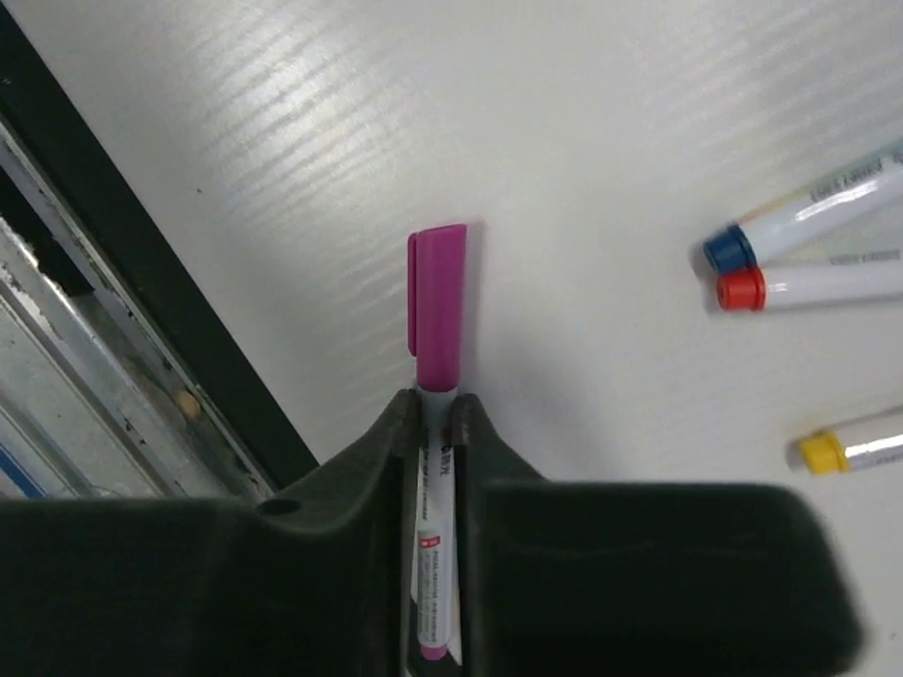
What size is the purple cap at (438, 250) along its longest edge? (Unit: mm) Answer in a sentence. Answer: It measures roughly 41 millimetres.
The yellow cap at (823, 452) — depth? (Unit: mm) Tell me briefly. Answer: Looks like 136 millimetres.
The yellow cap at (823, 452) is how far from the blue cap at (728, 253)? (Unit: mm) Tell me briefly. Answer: Somewhere around 58 millimetres.
